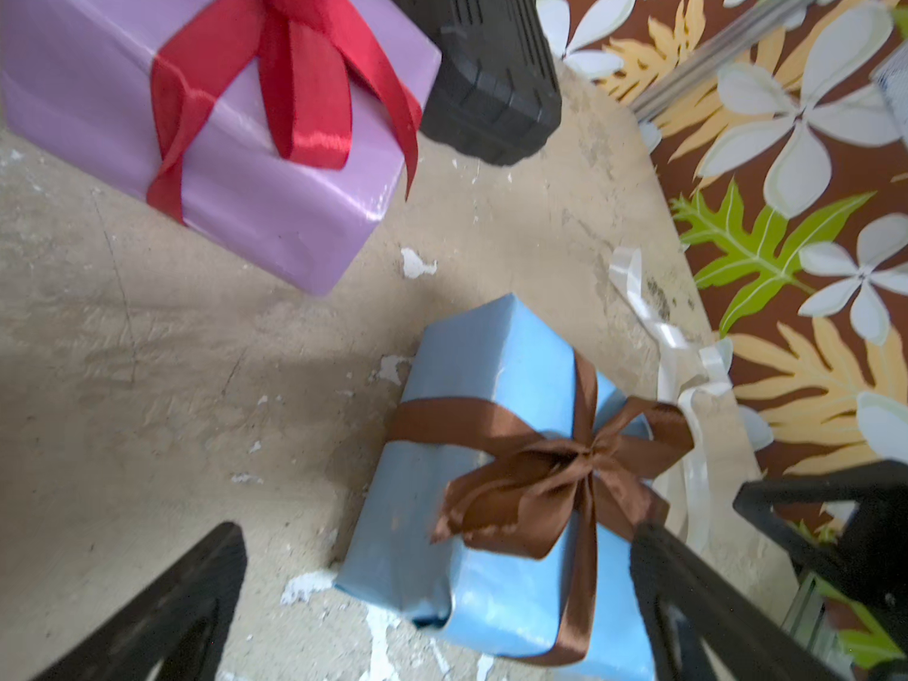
Depth reading at the black case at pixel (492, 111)? [inches] Reply in plain English. -> The black case lies at roughly 11.8 in from the camera.
How far does the hand need to go straight ahead to be even with the white ribbon? [inches] Reply in plain English. -> The fingertips would draw level with the white ribbon after a forward move of 13.9 in.
in gripper-cam coordinates, is the black case an up move or a down move? Reply in plain English. -> From the wrist cam's viewpoint, getting the tool on the black case means going up.
For the white ribbon, what's the left/right correction for the gripper? [inches] Reply in plain English. -> For the fingers to line up with the white ribbon, the hand should shift 7.8 in to the right.
